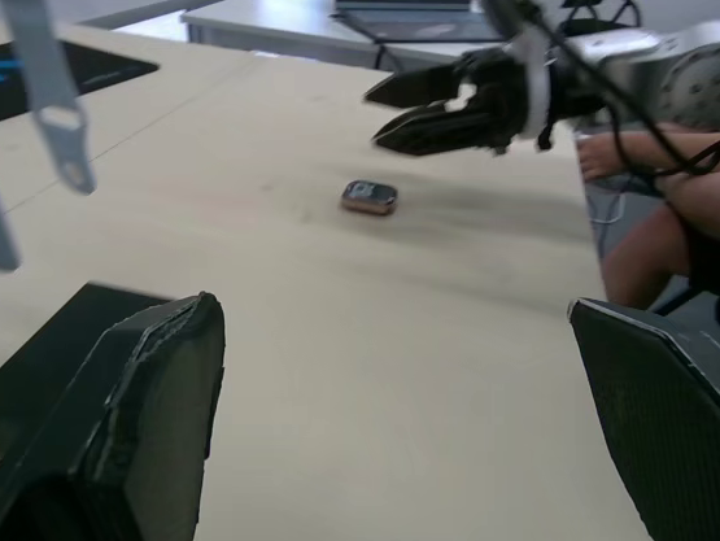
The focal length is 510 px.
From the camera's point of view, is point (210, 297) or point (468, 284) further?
point (468, 284)

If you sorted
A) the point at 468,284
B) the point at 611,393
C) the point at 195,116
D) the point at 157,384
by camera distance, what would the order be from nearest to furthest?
the point at 157,384, the point at 611,393, the point at 468,284, the point at 195,116

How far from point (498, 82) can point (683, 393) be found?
0.318 metres

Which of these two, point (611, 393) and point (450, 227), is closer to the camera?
point (611, 393)

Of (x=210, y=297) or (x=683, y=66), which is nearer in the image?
(x=210, y=297)

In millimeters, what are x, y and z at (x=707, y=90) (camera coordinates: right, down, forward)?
(223, -116, 326)

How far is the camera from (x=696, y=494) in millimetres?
65

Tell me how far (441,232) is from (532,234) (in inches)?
2.69

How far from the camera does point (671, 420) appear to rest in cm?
6.9

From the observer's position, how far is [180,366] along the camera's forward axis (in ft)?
0.231

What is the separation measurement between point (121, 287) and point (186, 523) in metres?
0.250

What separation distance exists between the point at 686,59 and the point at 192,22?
3.292 ft

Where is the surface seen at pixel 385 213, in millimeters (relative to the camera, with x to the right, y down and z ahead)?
(18, -42, 377)

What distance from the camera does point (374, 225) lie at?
365mm

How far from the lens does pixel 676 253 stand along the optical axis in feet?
2.675

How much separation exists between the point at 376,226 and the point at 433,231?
41 millimetres

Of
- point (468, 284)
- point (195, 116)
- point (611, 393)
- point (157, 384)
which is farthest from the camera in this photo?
point (195, 116)

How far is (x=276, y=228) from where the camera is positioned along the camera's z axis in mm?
353

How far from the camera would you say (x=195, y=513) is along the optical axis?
76 millimetres

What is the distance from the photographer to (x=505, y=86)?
0.345m

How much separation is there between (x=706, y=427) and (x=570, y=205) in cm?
38.3

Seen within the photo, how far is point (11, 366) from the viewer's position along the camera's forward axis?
23.6 centimetres

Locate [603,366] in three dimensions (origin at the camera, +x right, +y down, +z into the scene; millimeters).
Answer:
(42, 17, 88)
